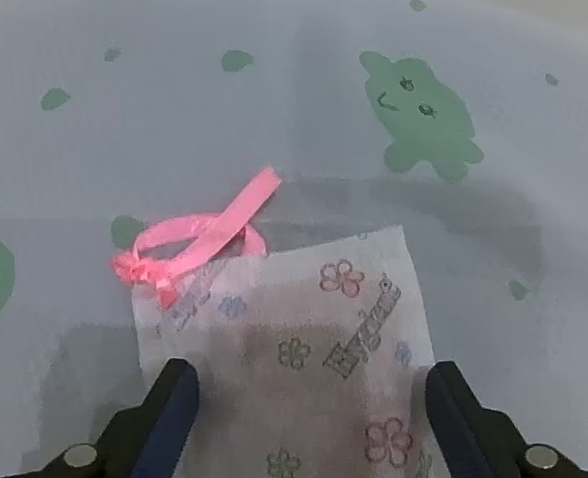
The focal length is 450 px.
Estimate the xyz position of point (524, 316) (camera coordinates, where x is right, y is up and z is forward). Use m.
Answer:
(0.078, -0.026, 0.137)

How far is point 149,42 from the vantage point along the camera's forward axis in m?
0.174

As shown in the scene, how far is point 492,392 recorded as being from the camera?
0.413 feet

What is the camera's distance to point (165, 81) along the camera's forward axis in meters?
0.166

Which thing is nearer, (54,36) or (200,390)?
(200,390)

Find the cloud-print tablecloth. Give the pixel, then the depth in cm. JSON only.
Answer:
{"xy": [465, 217], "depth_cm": 14.7}

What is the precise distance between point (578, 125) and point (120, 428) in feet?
0.699

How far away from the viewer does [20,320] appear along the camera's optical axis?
12.8cm

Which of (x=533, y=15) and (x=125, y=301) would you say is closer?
(x=125, y=301)

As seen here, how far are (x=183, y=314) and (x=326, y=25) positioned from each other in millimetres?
129

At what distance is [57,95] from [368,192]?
0.135 m

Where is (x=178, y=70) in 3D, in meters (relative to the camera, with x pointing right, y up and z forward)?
(-0.047, 0.067, 0.167)

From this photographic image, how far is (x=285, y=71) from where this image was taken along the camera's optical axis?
163 mm

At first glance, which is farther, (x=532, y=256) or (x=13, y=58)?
(x=13, y=58)

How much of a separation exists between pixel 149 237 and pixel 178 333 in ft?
0.111

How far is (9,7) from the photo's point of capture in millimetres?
192

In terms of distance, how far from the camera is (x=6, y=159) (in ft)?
0.502

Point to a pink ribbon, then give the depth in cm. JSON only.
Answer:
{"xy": [202, 239], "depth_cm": 13.8}

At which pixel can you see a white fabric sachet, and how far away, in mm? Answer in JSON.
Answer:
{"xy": [311, 400], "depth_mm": 116}

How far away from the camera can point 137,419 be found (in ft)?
0.283
